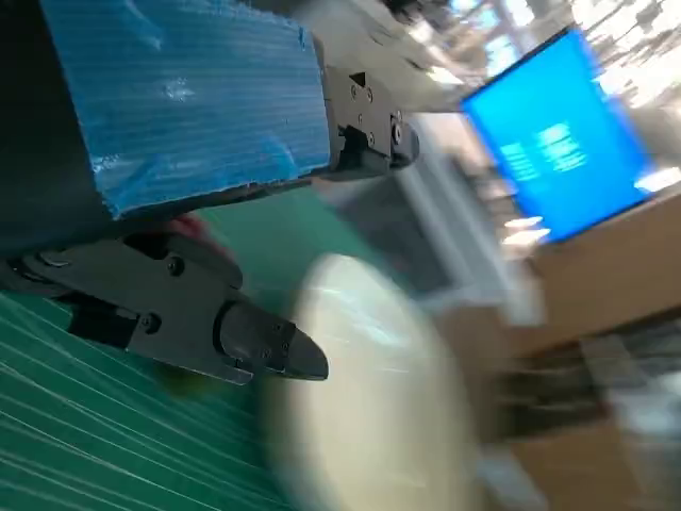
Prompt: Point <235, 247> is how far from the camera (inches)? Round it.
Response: The depth is 14 in.

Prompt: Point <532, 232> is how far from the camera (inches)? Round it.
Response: The depth is 54 in.

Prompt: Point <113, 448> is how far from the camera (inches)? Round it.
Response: The depth is 8 in.

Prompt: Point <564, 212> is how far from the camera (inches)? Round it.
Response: The depth is 52 in.

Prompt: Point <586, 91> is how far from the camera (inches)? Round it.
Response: The depth is 46 in.

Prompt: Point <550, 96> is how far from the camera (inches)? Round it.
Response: The depth is 47 in.

